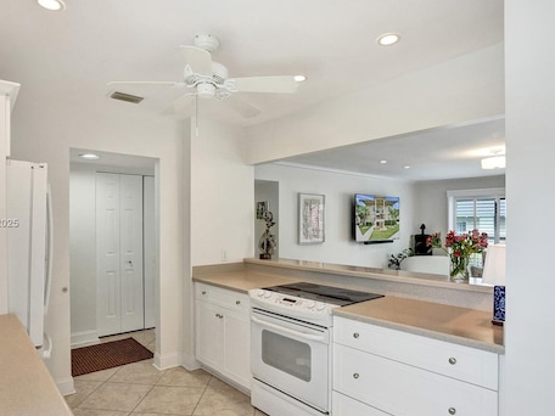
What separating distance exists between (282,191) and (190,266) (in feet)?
7.98

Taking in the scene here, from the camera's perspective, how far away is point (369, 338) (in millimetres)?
2108

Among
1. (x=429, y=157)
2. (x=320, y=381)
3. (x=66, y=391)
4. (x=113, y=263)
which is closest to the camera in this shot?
(x=320, y=381)

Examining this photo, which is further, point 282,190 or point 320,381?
point 282,190

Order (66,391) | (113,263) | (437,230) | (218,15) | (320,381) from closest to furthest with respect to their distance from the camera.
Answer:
1. (218,15)
2. (320,381)
3. (66,391)
4. (113,263)
5. (437,230)

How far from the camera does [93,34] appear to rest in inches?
78.8

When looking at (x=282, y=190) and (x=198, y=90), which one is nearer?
(x=198, y=90)

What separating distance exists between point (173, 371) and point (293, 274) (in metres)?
1.51

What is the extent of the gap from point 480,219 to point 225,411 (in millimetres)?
7219

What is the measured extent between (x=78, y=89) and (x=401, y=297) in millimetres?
2909

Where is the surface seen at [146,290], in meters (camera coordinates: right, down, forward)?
(-1.77, 1.11, 4.74)

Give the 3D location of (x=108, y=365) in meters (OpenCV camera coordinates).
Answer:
(-1.70, 1.59, 3.49)

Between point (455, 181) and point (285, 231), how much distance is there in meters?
4.76

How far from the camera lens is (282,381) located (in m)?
2.53

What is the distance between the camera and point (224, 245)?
3.76 m

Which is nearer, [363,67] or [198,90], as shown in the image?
[198,90]

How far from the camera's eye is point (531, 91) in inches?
61.7

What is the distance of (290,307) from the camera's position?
2.48 metres

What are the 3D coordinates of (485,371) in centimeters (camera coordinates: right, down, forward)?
(94, 75, 170)

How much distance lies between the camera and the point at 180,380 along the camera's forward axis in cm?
323

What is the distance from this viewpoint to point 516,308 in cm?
156

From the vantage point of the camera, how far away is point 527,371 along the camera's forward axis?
5.00 ft

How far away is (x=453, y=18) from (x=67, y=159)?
2.92 meters
